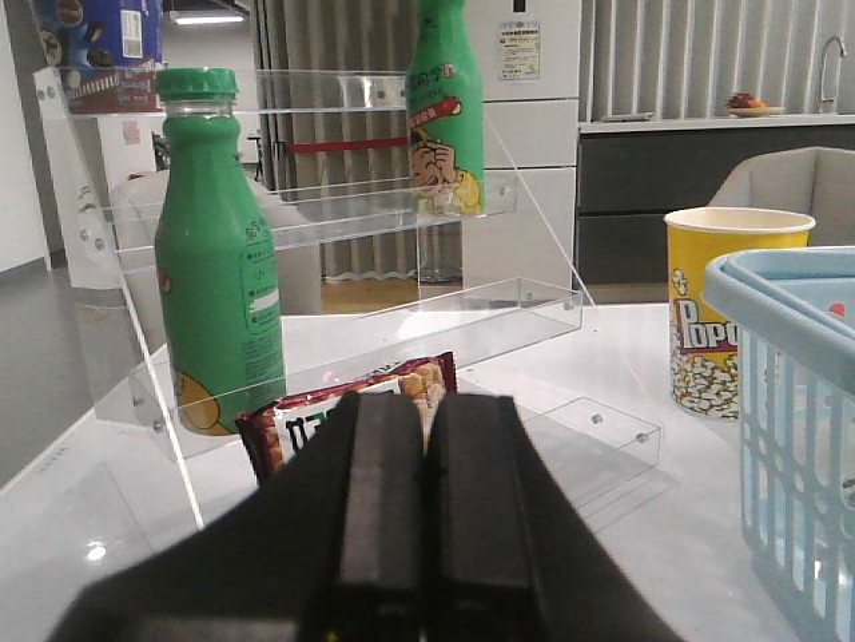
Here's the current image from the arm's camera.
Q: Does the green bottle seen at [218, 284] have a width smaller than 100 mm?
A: Yes.
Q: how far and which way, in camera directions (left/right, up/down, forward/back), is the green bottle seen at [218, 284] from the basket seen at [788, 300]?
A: Left: 284 mm, up: 8 mm, forward: 51 mm.
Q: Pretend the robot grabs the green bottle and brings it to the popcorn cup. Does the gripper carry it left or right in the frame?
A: Right.
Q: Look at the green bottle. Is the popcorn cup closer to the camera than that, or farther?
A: Farther.
